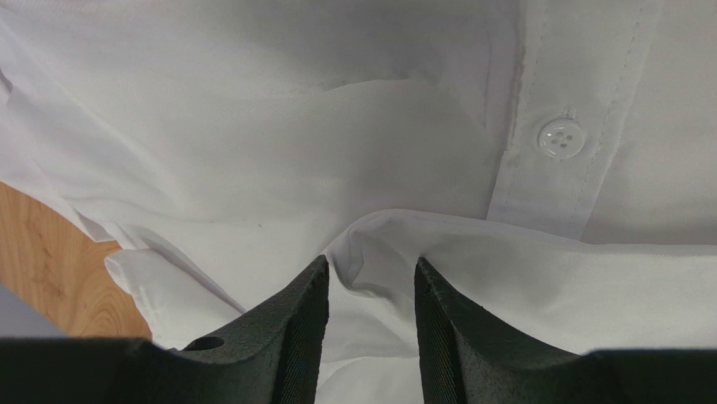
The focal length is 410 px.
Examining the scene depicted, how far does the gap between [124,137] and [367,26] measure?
0.130 m

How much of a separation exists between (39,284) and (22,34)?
0.328 meters

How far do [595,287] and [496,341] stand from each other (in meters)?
0.071

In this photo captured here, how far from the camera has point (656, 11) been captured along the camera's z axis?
0.085 meters

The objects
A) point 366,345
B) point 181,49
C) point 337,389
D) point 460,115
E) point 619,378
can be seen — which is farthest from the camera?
point 337,389

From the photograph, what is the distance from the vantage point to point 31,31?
172 millimetres

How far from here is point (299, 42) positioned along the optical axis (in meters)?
0.128

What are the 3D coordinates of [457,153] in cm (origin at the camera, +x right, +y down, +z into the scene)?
(3.1, -1.5, 12.5)

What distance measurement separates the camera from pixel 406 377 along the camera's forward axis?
0.625ft

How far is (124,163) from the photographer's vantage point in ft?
0.633

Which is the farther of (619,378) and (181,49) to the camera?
(181,49)

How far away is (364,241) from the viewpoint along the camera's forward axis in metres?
0.155

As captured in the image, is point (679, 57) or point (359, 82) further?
point (359, 82)

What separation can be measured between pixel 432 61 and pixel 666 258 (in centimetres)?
8.5

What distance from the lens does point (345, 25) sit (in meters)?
0.119

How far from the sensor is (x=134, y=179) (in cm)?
19.5

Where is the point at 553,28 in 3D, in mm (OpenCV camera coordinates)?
(46, -41, 95)

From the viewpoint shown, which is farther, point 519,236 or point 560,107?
point 519,236

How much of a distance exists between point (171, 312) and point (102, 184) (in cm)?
8.9

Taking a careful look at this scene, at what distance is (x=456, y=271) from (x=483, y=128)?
0.176ft

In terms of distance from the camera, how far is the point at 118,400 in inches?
1.21

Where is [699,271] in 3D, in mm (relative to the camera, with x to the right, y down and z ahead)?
(94, 19, 108)

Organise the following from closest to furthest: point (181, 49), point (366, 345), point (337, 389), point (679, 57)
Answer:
point (679, 57) < point (181, 49) < point (366, 345) < point (337, 389)
